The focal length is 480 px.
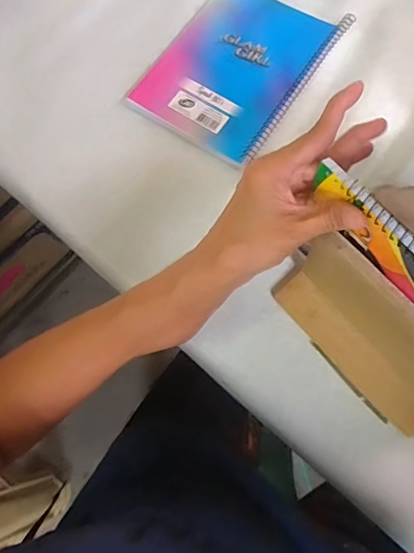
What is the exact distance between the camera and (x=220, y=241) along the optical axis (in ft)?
1.022

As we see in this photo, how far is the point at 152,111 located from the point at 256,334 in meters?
0.257

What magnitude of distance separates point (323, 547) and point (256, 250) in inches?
14.51

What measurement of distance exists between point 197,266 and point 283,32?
336mm

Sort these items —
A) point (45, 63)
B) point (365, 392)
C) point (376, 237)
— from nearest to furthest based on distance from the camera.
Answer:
point (376, 237) → point (365, 392) → point (45, 63)

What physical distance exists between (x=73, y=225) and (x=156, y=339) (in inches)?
7.58

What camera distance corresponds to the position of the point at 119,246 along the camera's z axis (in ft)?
1.539

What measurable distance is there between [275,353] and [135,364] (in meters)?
0.881

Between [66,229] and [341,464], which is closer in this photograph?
[341,464]

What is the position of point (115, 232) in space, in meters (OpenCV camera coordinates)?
(-0.089, -0.044, 0.472)

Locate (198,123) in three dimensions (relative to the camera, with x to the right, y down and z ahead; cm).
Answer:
(-0.8, -15.9, 48.3)

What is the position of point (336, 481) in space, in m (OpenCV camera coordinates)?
(0.109, 0.168, 0.407)

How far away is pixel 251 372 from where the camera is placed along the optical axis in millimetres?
420

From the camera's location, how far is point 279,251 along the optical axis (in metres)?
0.307

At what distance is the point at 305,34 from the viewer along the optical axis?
0.497 metres

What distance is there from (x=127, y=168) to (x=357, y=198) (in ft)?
0.900

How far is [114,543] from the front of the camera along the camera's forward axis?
310mm

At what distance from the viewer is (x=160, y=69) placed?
0.508 m

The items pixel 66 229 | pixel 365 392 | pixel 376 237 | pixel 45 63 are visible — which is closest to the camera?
pixel 376 237

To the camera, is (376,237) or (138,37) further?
(138,37)

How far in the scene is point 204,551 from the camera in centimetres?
35.6

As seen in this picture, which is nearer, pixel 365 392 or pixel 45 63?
pixel 365 392

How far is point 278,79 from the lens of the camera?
48.9cm
